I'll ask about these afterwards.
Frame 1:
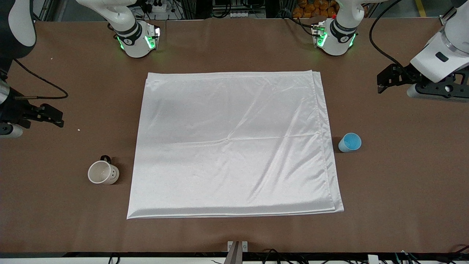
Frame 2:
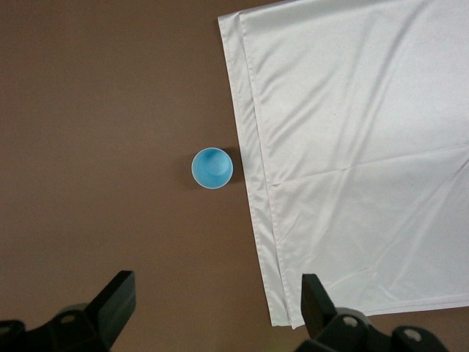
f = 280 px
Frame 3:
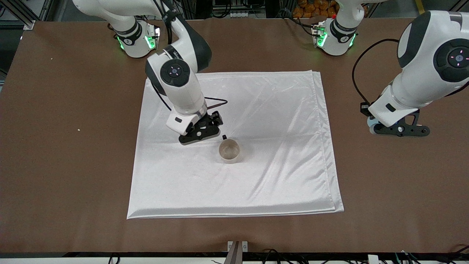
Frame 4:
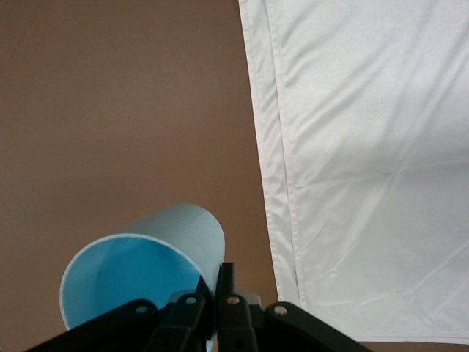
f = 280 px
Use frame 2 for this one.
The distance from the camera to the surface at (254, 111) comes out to 583 mm.
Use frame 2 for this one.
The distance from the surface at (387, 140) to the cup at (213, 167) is 363 mm.
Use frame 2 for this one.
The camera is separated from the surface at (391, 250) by 621 mm.
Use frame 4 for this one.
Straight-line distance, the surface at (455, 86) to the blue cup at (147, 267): 489 mm.
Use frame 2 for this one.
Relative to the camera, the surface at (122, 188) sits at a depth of 620 mm.
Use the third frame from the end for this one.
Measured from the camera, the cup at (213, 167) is 587 mm away.
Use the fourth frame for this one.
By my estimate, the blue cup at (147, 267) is 196 mm from the camera.
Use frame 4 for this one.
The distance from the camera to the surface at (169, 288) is 198 mm.
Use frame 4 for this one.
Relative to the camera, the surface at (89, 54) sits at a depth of 484 mm.
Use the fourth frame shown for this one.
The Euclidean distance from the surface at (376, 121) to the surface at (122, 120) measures 432 mm.
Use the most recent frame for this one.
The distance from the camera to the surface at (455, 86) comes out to 419 mm.
